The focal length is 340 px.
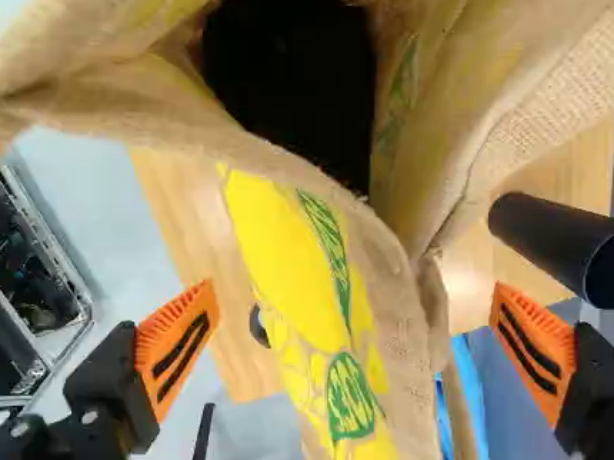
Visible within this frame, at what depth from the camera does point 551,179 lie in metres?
0.433

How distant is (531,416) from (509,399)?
0.114 m

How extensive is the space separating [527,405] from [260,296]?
0.957m

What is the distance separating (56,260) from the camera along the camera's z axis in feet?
3.429

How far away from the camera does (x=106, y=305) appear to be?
1204 millimetres

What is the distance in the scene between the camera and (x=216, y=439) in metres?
1.454

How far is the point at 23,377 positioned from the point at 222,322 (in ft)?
2.348

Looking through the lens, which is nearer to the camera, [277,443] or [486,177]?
[486,177]

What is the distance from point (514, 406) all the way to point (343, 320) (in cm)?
109.4

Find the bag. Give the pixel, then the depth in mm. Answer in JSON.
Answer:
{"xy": [311, 272], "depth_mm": 254}

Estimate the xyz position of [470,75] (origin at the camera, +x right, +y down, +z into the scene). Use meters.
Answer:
(0.068, -0.065, 0.131)

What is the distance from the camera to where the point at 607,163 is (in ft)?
1.413

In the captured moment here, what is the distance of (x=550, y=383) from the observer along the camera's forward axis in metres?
0.117

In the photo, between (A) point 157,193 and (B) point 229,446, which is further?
(B) point 229,446

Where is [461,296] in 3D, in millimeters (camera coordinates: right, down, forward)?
(234, 101, 493)

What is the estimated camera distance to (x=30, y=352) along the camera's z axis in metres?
0.883

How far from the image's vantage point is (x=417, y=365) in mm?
120

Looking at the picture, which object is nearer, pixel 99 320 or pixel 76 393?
pixel 76 393

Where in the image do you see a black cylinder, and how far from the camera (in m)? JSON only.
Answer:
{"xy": [553, 240], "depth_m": 0.321}
